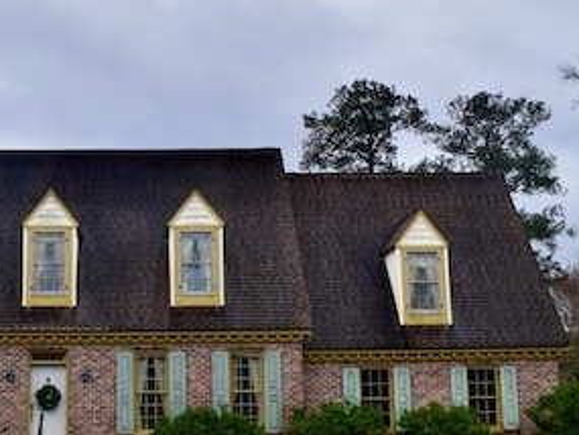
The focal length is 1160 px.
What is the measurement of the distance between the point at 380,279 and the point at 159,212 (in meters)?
5.53

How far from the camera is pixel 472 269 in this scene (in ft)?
93.6

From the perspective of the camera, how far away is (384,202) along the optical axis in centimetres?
3000

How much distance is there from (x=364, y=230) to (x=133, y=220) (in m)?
5.83

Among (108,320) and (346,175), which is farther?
(346,175)

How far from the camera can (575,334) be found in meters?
48.5

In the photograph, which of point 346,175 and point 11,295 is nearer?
point 11,295

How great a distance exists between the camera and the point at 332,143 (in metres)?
46.3

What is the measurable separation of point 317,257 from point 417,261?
2.47m

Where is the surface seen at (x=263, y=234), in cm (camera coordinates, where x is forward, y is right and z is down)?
(2764, -64, 41)

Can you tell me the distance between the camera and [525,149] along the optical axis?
1840 inches

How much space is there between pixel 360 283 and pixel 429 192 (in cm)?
382

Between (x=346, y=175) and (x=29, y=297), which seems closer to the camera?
(x=29, y=297)

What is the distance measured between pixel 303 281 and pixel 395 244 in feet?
7.73

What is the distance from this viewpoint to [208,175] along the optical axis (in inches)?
1142

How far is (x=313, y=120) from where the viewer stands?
46.5m

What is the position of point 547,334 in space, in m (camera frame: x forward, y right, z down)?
(27.20, 5.78, 2.62)

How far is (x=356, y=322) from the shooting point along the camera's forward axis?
27.1 metres

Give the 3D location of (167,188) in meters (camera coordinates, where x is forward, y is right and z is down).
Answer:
(28.59, -3.02, -0.73)

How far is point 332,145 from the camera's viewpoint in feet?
152

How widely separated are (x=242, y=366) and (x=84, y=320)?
3.66 metres
